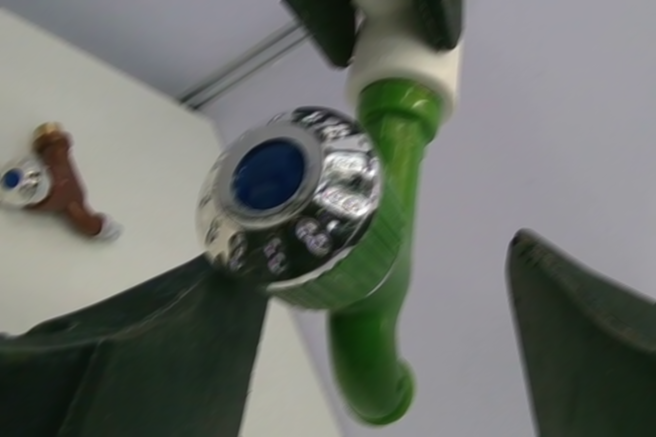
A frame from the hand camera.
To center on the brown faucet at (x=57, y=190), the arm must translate left.
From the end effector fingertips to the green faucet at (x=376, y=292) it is 4 cm.
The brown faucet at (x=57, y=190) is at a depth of 40 cm.
